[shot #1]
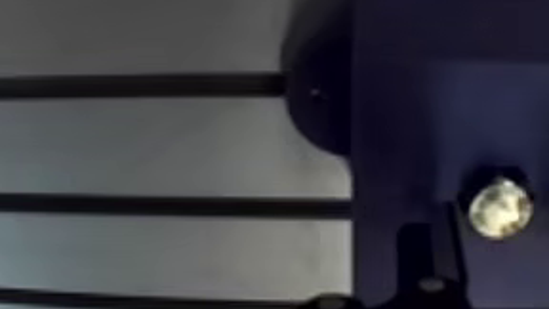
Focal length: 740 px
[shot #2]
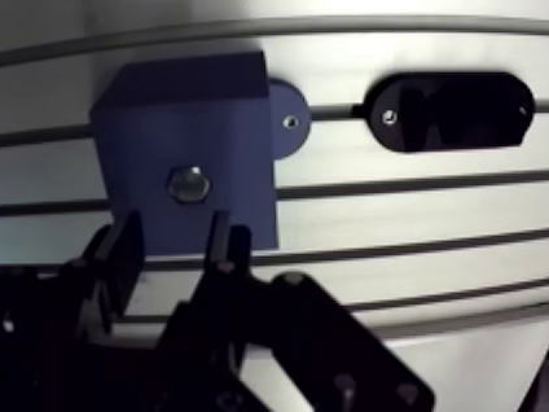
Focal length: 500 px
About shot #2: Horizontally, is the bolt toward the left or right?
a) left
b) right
a)
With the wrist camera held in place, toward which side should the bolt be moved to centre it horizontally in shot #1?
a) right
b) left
b)
